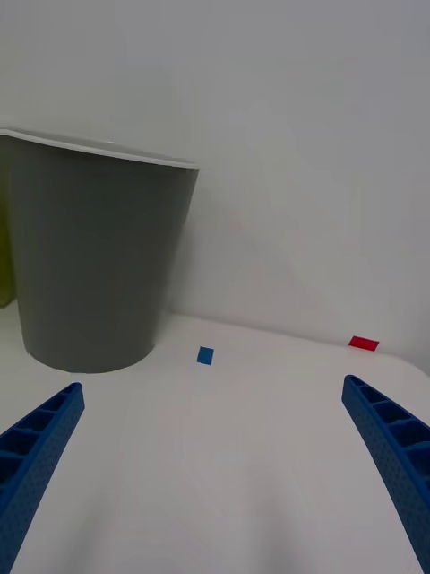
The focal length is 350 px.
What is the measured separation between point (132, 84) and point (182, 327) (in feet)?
1.073

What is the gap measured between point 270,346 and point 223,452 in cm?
22.4

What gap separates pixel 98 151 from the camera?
27.3 cm

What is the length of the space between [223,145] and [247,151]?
1.28 inches

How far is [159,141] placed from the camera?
1.515 feet

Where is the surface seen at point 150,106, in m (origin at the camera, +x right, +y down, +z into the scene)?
(-0.078, -0.233, 0.445)

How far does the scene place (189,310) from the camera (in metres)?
0.564

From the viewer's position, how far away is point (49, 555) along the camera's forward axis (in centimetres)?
21.3

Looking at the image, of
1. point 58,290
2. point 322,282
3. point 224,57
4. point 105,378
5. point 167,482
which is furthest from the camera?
point 322,282

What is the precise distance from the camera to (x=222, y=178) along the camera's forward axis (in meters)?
0.477

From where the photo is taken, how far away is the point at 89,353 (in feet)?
1.212

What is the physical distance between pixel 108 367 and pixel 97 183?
0.201 meters

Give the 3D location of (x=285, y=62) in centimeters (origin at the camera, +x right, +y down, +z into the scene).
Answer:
(8.9, -27.2, 41.7)

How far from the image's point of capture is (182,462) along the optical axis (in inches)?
11.68

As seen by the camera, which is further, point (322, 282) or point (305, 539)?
point (322, 282)

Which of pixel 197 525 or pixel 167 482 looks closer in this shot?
pixel 197 525

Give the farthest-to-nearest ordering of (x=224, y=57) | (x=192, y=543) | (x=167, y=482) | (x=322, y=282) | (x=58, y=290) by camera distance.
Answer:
(x=322, y=282)
(x=224, y=57)
(x=58, y=290)
(x=167, y=482)
(x=192, y=543)

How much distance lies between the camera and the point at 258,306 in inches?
21.79

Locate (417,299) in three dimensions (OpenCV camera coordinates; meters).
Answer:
(0.314, 0.014, 0.533)

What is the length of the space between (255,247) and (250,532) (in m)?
0.356

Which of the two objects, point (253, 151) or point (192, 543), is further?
point (253, 151)

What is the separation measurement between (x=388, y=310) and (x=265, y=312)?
0.190 m

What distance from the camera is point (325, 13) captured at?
1.298 feet
